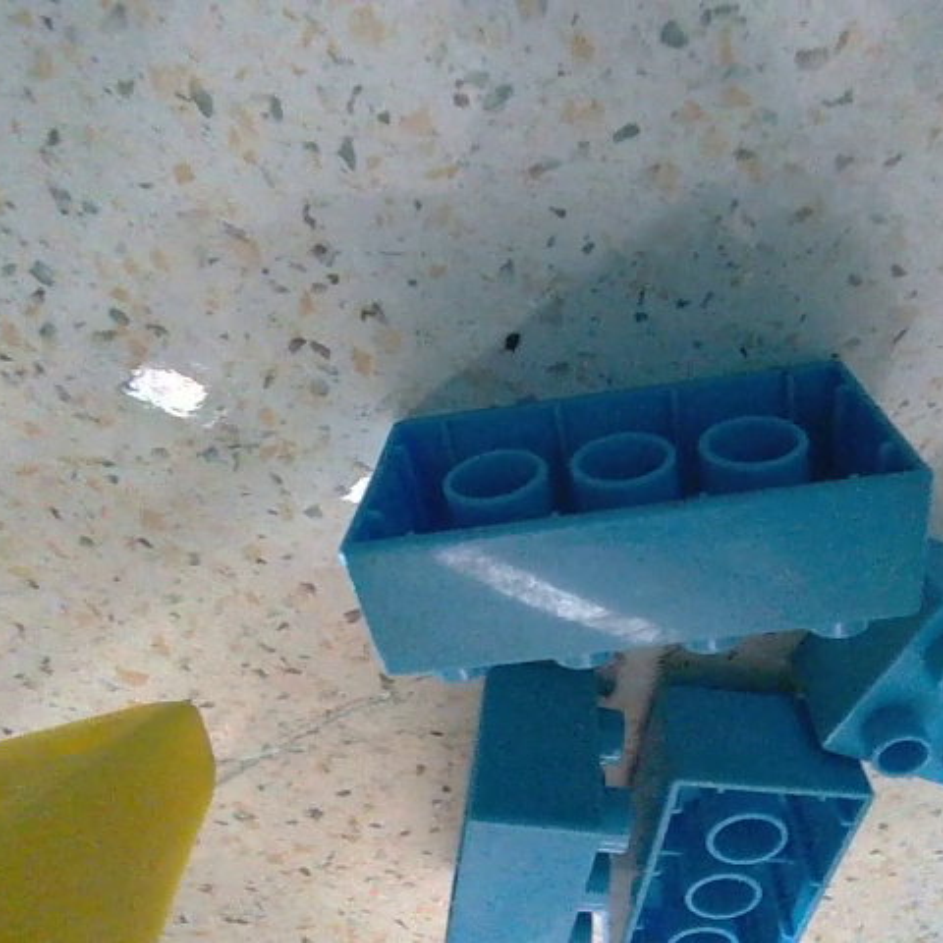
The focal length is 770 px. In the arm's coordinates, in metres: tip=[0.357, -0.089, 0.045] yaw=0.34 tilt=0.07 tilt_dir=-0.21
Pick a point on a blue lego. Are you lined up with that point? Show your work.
Blue lego: at (580, 529)
Going straight down, the gripper lands at: (572, 577)
Offset right in the picture ≈ -0.001 m
Offset up in the picture ≈ 0.030 m
Picture right, in the arm's axes = (cos(yaw), sin(yaw)) = (cos(0.34), sin(0.34)) = (0.943, 0.333)
Picture up, in the arm's axes = (-sin(yaw), cos(yaw)) = (-0.333, 0.943)
Move = offset right × picture right + offset up × picture up = -0.001 × (0.943, 0.333) + 0.030 × (-0.333, 0.943) = (-0.011, 0.028) m
Target = tip + move = (0.357, -0.089) + (-0.011, 0.028) = (0.346, -0.061) m
Distance to move = √((-0.011)² + 0.028²) = 0.030 m
Lined up (within 0.02 m)? 0.030 ≥ 0.02, so no
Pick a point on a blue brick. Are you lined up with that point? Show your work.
Blue brick: at (545, 826)
Going straight down, the gripper lands at: (572, 577)
Offset right in the picture ≈ -0.006 m
Offset up in the picture ≈ -0.020 m
Picture right, in the arm's axes = (cos(yaw), sin(yaw)) = (cos(0.34), sin(0.34)) = (0.943, 0.333)
Picture up, in the arm's axes = (-sin(yaw), cos(yaw)) = (-0.333, 0.943)
Move = offset right × picture right + offset up × picture up = -0.006 × (0.943, 0.333) + (-0.020) × (-0.333, 0.943) = (0.001, -0.021) m
Target = tip + move = (0.357, -0.089) + (0.001, -0.021) = (0.358, -0.110) m
Distance to move = √(0.001² + (-0.021)²) = 0.021 m
Lined up (within 0.02 m)? 0.021 ≥ 0.02, so no
